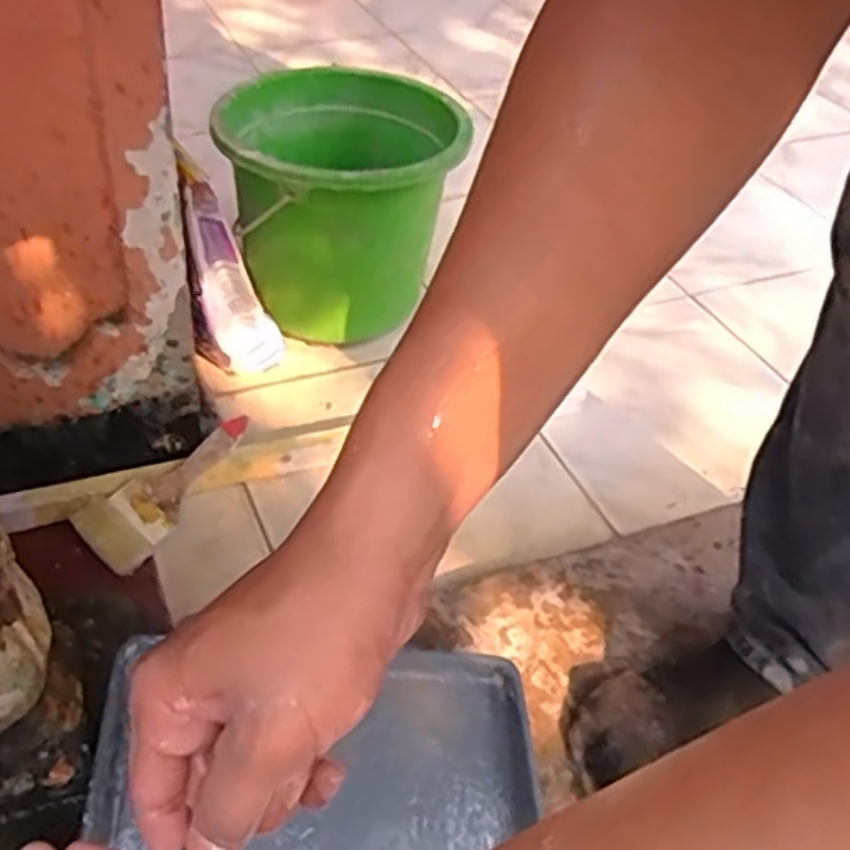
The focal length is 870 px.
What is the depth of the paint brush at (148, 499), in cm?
76.7
